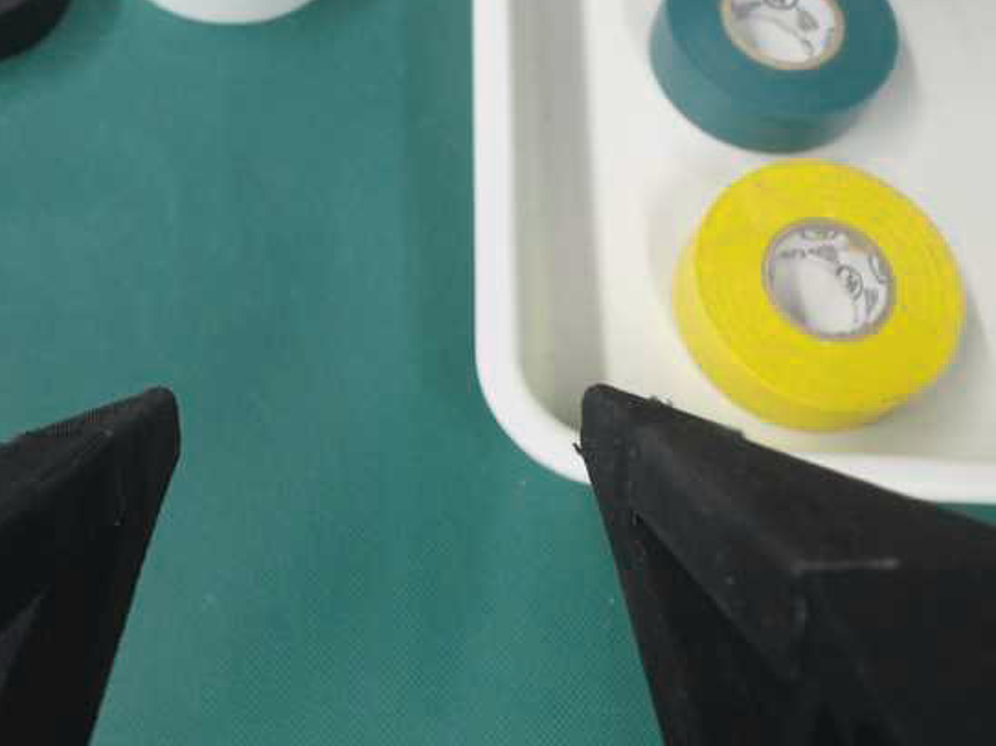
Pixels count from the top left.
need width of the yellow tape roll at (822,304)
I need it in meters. approx. 0.071 m
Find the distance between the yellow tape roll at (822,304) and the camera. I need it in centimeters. approx. 32.8 cm
